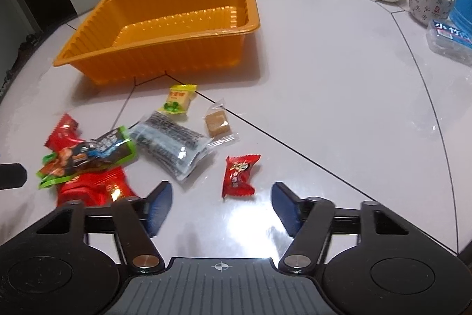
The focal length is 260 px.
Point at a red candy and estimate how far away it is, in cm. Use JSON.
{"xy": [238, 169], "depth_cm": 21.5}
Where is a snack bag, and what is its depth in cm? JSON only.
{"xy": [178, 98], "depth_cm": 28.5}
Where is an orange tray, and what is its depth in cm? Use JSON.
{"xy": [190, 22], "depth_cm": 41.4}
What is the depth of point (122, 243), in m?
0.064
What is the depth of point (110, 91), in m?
0.339
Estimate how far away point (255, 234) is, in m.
0.197
